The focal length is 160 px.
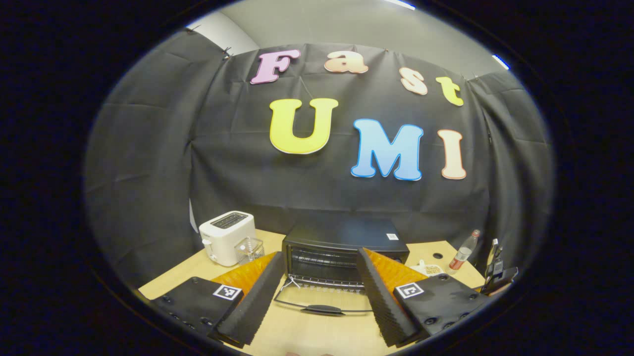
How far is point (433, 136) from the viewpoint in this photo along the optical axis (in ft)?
2.110

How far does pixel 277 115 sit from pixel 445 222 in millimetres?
1161

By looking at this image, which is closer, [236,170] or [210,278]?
[210,278]

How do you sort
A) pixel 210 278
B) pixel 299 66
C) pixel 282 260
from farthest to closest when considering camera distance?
1. pixel 299 66
2. pixel 210 278
3. pixel 282 260

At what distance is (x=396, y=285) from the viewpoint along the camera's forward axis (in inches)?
2.72

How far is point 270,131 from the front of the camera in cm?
74.9

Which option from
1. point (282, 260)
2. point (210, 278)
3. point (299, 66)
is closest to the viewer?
point (282, 260)

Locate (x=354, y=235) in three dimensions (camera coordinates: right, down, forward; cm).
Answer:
(11.6, 19.0, 45.7)

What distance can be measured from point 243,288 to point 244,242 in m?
0.544

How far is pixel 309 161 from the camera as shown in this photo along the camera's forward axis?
29.47 inches

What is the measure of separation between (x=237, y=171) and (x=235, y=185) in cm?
8.8

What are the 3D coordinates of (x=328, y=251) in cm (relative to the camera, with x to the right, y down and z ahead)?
(3.0, 21.1, 38.1)

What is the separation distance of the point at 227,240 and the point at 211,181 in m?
0.528

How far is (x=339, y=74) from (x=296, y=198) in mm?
792

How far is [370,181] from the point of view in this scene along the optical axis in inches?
28.65

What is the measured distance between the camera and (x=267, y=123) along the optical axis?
2.453 feet

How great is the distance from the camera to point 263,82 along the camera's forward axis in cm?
72.5

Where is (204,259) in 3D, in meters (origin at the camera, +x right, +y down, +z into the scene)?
(-0.457, 0.359, 0.442)

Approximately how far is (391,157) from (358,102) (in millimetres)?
355

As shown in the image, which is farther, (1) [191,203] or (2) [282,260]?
(1) [191,203]

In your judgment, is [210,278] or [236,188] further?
[236,188]

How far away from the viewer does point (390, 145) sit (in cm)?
69.0

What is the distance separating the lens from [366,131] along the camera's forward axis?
69.5cm
